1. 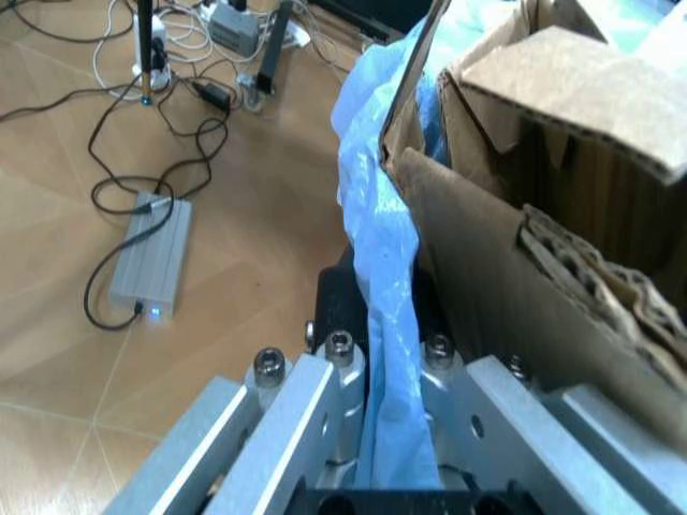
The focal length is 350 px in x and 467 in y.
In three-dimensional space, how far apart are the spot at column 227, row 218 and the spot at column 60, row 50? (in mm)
689 millimetres.
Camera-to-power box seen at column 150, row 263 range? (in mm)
815 millimetres.
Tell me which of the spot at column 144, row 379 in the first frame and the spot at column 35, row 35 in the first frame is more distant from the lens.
The spot at column 35, row 35 in the first frame.
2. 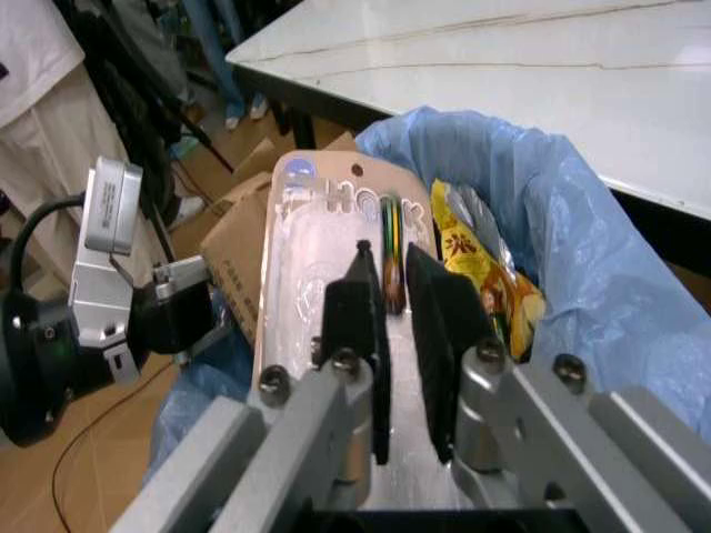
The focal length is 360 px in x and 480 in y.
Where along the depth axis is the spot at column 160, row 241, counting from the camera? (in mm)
1341 millimetres.
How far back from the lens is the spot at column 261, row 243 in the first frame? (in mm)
1022 millimetres.
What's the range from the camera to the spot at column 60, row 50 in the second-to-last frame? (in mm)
1087 millimetres.
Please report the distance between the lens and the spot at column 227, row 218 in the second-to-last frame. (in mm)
1015 millimetres.
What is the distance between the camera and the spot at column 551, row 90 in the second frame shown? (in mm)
303 millimetres.
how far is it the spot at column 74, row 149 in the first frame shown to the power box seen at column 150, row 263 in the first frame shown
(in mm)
384 millimetres.
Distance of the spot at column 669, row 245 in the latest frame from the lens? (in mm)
227 millimetres.
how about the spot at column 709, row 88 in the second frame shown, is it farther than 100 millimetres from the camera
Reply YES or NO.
YES.
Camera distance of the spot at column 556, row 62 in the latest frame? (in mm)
326 millimetres.
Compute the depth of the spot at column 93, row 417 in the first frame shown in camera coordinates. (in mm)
672 millimetres.
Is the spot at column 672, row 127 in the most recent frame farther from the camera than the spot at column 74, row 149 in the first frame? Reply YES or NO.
NO.
